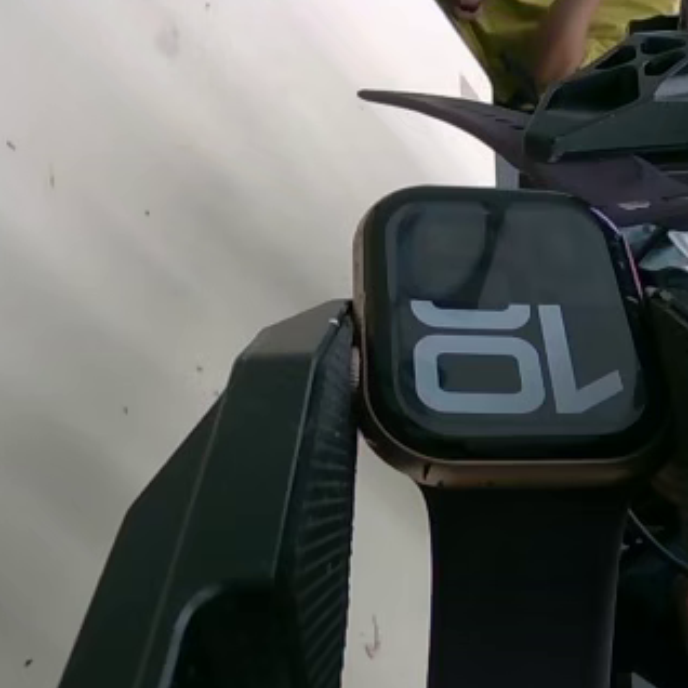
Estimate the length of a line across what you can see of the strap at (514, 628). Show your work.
Real span ≈ 2.0 cm
Edge pixels: (432, 628), (614, 630)
Span in the image = √((614 - 432)² + (630 - 628)²) = 182 px
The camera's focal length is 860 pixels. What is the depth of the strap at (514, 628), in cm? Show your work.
Depth = focal length × real span / span in the image = 860 × 2.0 / 182 = 9.5 cm
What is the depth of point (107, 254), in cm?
19.2
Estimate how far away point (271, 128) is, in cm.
29.7
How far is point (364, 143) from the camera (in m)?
0.37
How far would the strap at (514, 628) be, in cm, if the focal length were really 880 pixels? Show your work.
Depth = focal length × real span / span in the image = 880 × 2.0 / 182 = 9.7 cm
